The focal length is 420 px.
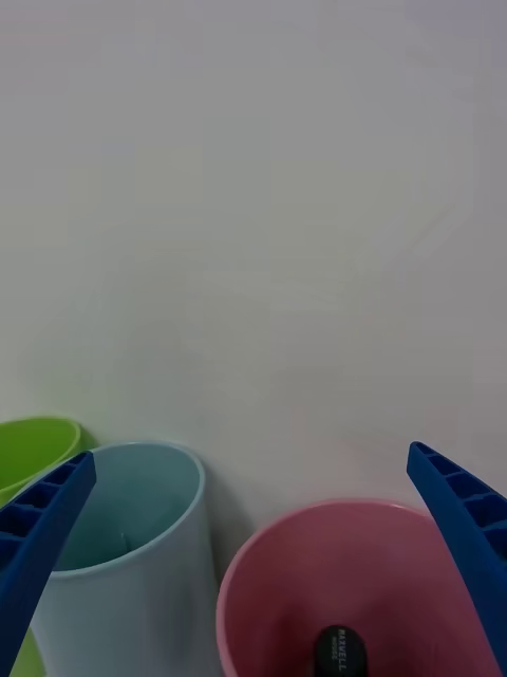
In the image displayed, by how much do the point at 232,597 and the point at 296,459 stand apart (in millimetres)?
120

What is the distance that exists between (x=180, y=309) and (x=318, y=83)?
0.638ft

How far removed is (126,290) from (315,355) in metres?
0.188

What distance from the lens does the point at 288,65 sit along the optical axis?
25.9 centimetres

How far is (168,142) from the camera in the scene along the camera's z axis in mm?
316

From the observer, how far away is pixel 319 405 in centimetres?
31.2

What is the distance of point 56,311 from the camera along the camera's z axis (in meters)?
0.440

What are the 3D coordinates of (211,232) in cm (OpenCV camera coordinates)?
(-2.8, -8.4, 31.7)

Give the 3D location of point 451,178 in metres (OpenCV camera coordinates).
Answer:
(0.115, -0.093, 0.234)

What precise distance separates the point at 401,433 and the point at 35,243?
39.0cm

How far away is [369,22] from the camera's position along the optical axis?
0.233 metres

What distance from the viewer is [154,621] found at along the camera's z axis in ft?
0.976

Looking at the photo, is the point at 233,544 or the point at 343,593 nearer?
the point at 343,593

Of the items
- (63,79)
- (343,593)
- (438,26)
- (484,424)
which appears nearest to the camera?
(438,26)

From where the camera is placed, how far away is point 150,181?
0.333m

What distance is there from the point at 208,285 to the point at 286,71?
0.510ft

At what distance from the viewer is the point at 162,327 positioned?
371mm

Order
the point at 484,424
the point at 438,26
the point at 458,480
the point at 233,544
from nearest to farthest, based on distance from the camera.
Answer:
the point at 458,480, the point at 438,26, the point at 484,424, the point at 233,544

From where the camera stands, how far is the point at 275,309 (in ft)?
1.011

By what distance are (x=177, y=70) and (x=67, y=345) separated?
0.290 metres

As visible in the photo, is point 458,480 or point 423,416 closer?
point 458,480

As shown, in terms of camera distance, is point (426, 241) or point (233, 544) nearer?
point (426, 241)

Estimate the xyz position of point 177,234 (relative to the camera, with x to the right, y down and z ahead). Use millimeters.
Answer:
(-57, -86, 334)
